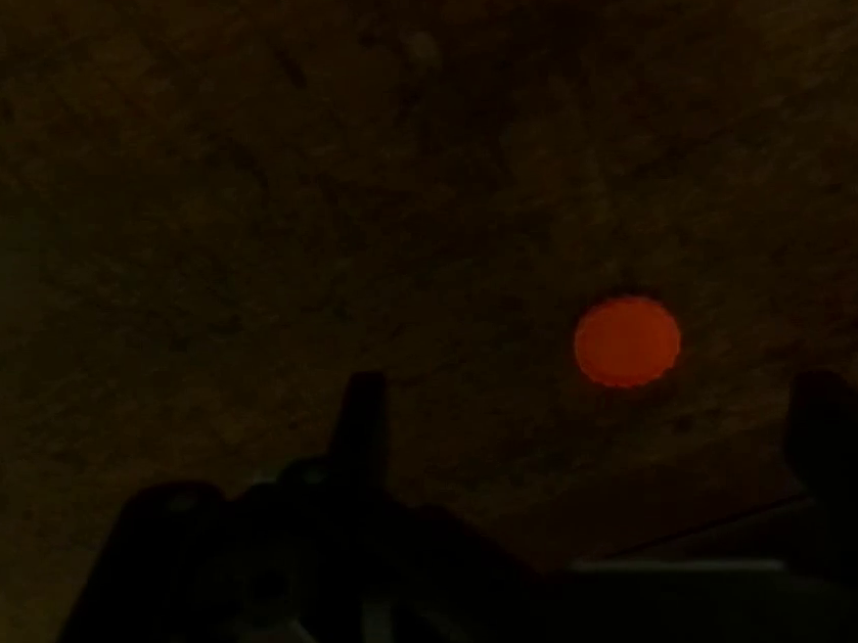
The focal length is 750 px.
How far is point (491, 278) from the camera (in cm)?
22.0
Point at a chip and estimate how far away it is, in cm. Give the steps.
Location: (627, 340)
Endpoints: (573, 341), (681, 341)
Span in the image = 681 - 573 = 108 px
Real span: about 3.2 cm
Distance from the camera = focal length * real span / span in the image = 750 * 3.2 / 108 = 22.2 cm
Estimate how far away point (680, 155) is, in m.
0.20
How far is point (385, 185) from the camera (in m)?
0.20
